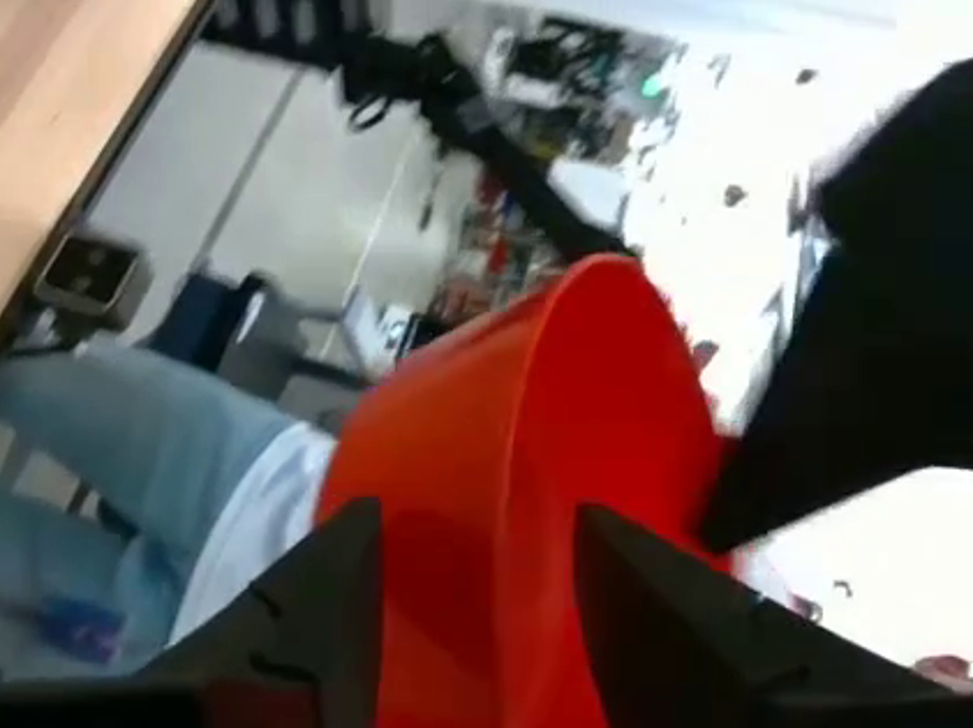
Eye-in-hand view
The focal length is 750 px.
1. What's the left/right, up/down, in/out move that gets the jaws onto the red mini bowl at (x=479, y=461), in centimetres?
left: 0.2, up: 1.2 and forward: 0.0
